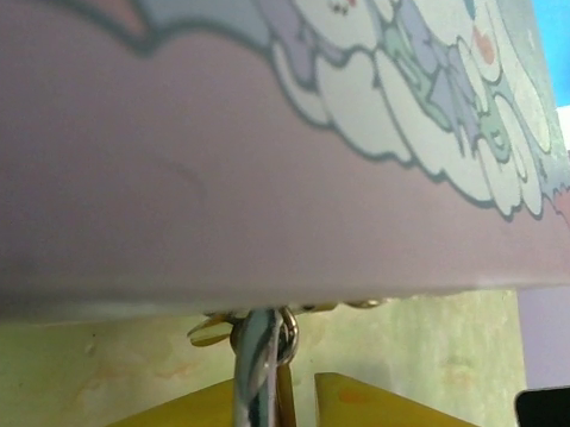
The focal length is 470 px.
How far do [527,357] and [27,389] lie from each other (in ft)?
1.880

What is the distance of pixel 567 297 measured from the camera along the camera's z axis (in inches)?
20.89

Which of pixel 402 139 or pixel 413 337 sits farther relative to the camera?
pixel 413 337

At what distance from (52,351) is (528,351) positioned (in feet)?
1.869

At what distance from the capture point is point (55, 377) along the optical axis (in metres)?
0.095

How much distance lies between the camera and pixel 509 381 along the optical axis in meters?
0.413

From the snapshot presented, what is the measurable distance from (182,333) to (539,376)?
1.754 feet

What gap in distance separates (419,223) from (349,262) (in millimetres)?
18

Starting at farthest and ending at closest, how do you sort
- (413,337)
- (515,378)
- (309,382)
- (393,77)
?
(515,378) > (413,337) > (309,382) > (393,77)

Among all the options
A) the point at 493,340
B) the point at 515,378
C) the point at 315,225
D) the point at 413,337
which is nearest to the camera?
the point at 315,225

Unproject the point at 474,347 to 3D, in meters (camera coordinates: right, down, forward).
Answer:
(0.139, 0.099, 0.340)

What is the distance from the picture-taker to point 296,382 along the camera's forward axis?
0.160m

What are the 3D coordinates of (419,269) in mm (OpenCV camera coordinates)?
(19, 8, 66)

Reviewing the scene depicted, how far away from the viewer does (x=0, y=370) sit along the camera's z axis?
87mm

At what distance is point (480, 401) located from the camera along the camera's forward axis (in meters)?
0.329

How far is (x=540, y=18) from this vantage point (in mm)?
250

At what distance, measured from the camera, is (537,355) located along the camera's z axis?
53.3 cm

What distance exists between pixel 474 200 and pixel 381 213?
0.031 meters

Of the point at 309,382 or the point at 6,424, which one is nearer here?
the point at 6,424

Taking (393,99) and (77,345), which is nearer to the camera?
(393,99)

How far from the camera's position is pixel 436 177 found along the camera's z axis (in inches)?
2.97

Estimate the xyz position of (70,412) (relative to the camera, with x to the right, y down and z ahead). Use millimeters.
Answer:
(-45, 41, 96)
